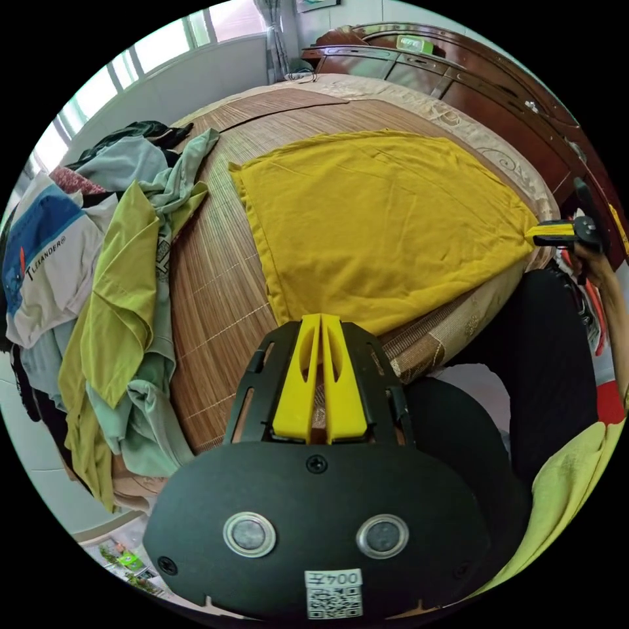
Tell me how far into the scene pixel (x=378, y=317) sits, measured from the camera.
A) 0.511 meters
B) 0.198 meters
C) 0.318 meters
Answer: B
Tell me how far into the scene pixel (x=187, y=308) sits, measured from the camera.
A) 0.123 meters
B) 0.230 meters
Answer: B
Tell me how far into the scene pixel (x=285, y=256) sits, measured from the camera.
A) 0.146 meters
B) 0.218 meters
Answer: B
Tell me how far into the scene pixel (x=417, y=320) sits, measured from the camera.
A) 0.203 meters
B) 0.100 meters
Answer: A
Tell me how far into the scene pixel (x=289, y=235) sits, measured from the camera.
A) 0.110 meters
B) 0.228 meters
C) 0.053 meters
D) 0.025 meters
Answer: B
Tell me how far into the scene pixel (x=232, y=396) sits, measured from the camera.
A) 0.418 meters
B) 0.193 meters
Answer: B
